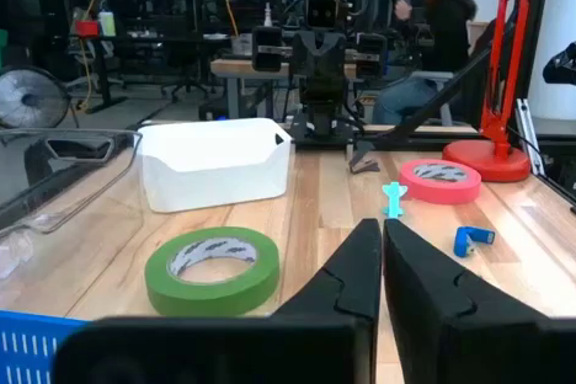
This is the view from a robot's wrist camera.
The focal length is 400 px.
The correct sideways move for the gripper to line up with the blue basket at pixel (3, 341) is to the left.
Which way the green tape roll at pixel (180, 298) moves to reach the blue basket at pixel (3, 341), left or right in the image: left.
